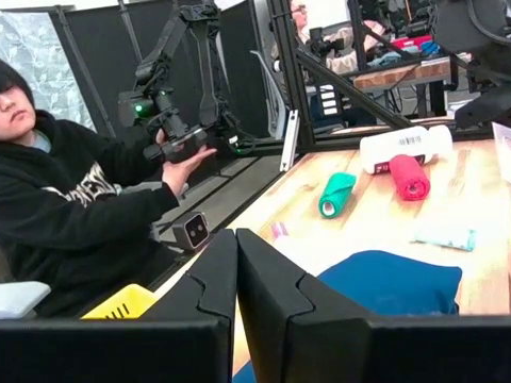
1. Distance of the bottle at 414,142 from the lens?
58.3 centimeters
2. Let's figure out how wide the smaller roll at 412,181 is.
4.3 centimeters
3. In the actual world, the smaller roll at 412,181 is how far from the bottle at 414,142?
11.8 centimeters
4. Tell me the distance between the camera and the yellow basket.
37.1 centimeters
5. Give an estimate of the distance between the cap at 440,133 and the yellow basket at 132,299.
55.8 centimeters
